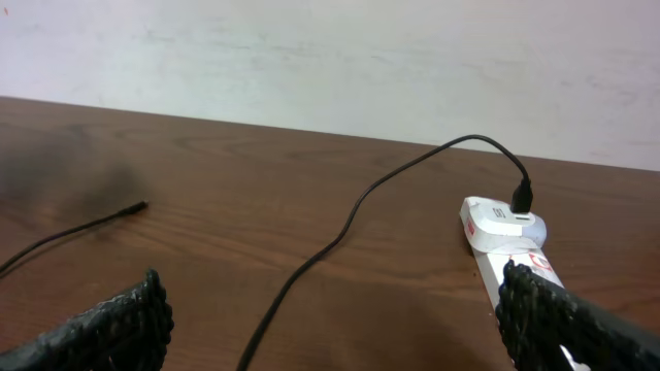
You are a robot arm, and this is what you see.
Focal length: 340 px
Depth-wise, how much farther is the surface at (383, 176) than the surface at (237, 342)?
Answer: 9.2 inches
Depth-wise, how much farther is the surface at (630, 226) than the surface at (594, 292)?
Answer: 3.9 inches
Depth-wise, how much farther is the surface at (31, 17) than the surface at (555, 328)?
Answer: 20.8 inches
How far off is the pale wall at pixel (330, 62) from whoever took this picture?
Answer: 21.9 inches
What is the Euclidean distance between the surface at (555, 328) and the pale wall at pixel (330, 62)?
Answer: 21.2 inches
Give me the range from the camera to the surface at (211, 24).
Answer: 21.7 inches
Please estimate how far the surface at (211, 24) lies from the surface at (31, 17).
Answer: 13.7 inches
